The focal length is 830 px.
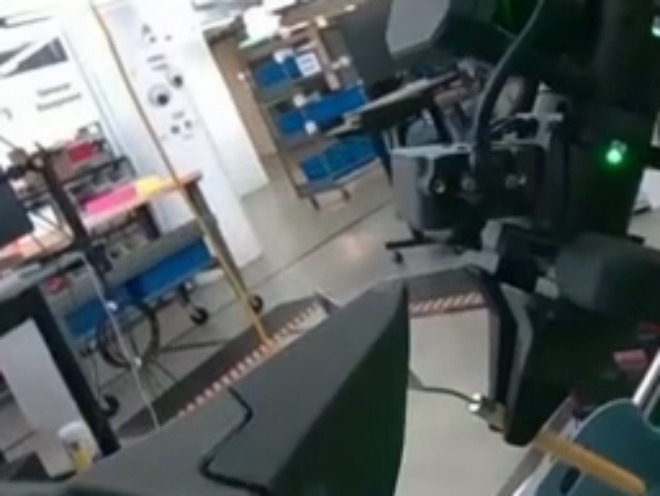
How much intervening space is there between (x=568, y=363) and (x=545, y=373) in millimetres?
11

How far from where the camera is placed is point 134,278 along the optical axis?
4608 millimetres

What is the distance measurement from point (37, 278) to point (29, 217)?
261mm

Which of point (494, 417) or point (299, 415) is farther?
point (494, 417)

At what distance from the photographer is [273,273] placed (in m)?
5.933

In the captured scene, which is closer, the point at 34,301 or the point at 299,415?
the point at 299,415

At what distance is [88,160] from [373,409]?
17.501ft

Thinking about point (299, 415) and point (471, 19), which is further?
point (471, 19)

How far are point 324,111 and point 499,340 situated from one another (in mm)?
5655

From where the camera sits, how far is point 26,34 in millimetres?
5364

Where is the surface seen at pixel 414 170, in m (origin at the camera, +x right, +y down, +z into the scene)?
(0.036, -0.032, 0.344)

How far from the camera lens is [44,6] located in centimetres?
538.3

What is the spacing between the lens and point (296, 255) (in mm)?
6030

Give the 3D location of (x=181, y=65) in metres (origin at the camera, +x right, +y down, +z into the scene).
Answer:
(-0.952, -1.207, 5.665)

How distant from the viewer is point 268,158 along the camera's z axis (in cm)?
598.2

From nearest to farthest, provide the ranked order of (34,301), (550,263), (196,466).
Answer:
1. (196,466)
2. (550,263)
3. (34,301)

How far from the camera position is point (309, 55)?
19.427 ft

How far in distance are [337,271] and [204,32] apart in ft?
6.215

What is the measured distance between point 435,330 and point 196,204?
6.218ft

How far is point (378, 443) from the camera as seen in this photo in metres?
0.091

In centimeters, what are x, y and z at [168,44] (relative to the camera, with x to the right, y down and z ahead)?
(-102.9, -133.3, 562.9)

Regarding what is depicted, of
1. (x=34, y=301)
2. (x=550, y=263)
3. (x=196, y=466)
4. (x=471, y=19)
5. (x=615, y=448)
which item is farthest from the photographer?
(x=34, y=301)

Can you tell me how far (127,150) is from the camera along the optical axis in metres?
5.432
